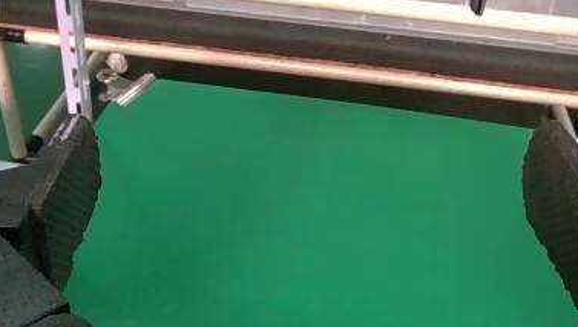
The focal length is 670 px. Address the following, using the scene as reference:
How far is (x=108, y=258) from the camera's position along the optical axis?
2.132ft

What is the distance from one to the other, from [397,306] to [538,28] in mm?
573

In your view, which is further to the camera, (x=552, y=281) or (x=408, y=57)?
(x=408, y=57)

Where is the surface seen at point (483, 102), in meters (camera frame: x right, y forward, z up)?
(0.325, 1.116, 0.104)

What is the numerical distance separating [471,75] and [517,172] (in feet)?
1.125

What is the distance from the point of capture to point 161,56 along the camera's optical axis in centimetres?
116.1

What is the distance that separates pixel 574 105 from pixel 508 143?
31.7 centimetres

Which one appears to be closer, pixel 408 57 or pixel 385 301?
pixel 385 301

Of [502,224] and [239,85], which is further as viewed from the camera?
[239,85]

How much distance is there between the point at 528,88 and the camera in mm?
1072

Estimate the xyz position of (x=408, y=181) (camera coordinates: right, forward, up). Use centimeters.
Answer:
(13.4, 75.8, -1.9)

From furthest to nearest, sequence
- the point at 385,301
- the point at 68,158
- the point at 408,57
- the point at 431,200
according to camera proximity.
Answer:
the point at 408,57 > the point at 431,200 > the point at 385,301 > the point at 68,158

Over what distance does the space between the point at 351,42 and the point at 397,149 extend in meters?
0.347

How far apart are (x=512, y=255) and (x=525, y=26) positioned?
46.1 cm

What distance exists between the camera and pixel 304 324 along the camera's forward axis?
60.4 cm

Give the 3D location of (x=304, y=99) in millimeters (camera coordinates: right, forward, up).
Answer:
(20, 871, 85)

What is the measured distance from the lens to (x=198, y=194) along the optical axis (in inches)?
28.57

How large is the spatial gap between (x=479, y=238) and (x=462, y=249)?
2.7 centimetres

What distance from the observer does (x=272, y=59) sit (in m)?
1.131

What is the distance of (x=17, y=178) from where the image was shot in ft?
0.413

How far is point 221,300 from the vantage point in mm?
621

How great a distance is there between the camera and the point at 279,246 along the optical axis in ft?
2.216

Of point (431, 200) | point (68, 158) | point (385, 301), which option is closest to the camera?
point (68, 158)
